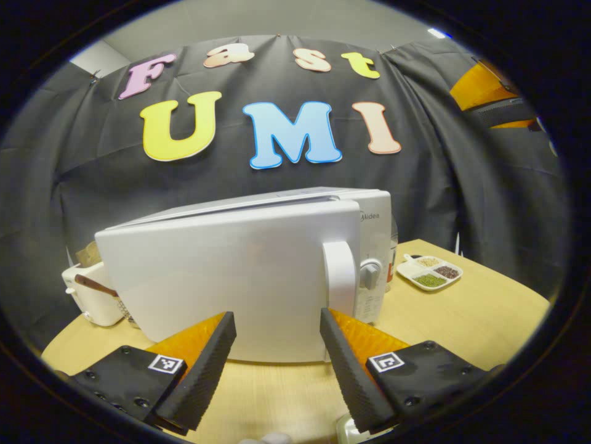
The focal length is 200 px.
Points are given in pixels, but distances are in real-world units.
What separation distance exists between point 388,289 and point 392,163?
0.644 m

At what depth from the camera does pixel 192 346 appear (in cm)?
8.0

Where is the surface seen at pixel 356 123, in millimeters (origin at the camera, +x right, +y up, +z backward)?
(290, 508, -765)

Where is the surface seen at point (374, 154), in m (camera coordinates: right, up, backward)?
(0.357, 0.337, -0.781)

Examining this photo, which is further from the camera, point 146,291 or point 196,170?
point 196,170

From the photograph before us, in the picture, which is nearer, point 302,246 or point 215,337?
point 215,337

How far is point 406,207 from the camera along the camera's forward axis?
811 millimetres

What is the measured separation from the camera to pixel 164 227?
0.580 ft

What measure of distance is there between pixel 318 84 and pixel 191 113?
0.601 meters

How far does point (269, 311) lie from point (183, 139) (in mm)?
736

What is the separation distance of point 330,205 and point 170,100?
900mm

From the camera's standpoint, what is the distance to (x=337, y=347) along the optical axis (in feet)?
0.301

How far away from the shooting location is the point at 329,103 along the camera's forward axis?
73.8cm

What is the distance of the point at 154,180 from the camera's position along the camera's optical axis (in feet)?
1.888

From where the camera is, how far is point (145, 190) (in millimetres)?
565

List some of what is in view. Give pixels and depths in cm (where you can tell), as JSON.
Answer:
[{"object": "table", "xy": [473, 320]}, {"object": "divided dish", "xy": [429, 271], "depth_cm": 46.5}, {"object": "microwave", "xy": [252, 278], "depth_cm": 18.8}, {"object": "dial", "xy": [370, 273], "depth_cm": 26.8}, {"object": "toaster", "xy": [88, 296]}]

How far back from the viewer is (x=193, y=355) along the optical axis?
2.82 inches

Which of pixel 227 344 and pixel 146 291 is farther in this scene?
pixel 146 291
